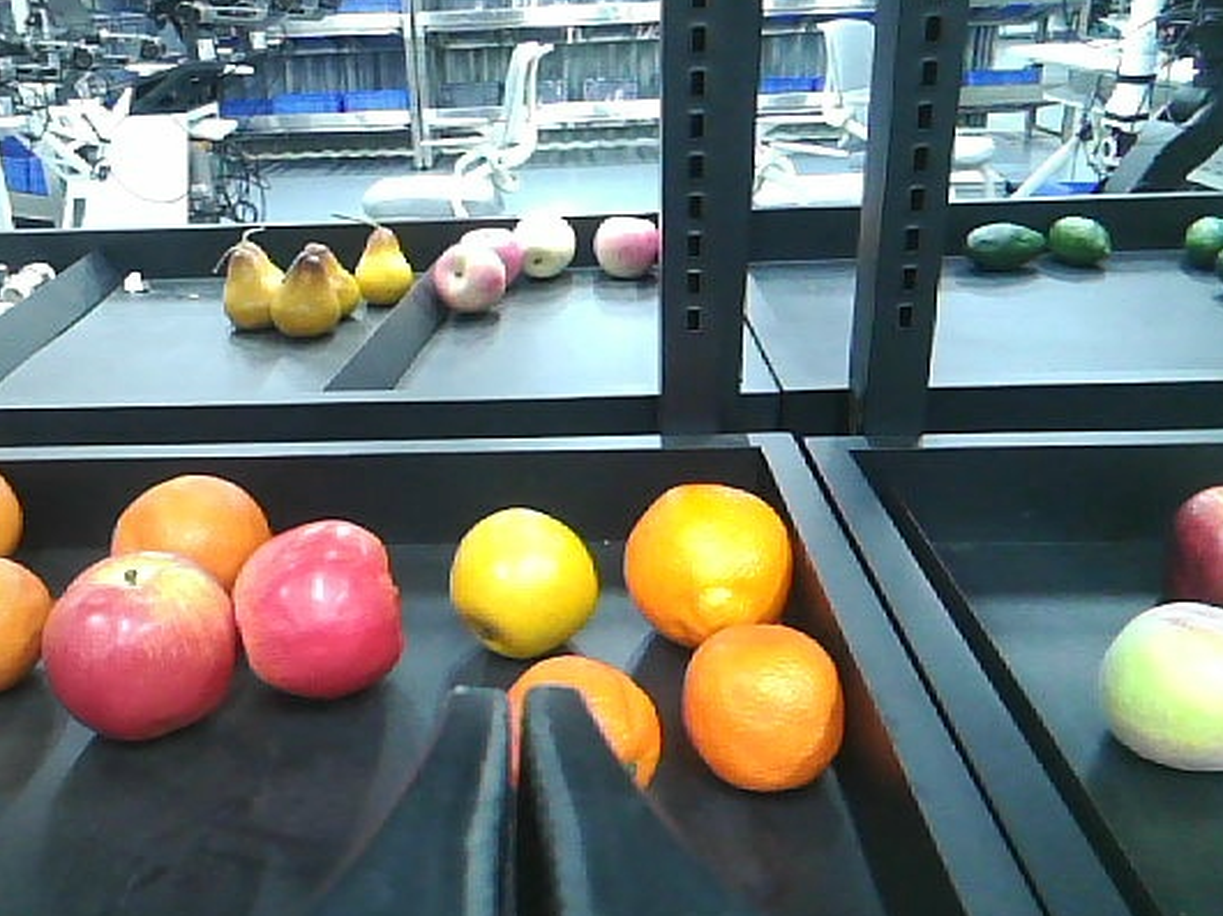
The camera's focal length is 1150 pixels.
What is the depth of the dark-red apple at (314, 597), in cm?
59.2
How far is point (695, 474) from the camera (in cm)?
75.3
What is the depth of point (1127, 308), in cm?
120.5
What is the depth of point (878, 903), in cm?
46.9
